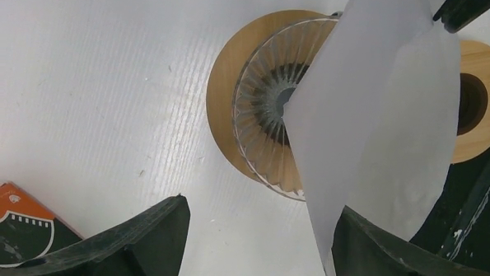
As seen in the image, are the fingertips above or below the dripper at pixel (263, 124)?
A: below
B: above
A
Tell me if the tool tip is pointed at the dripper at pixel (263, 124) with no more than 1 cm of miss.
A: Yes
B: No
B
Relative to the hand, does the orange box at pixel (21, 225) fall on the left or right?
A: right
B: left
B
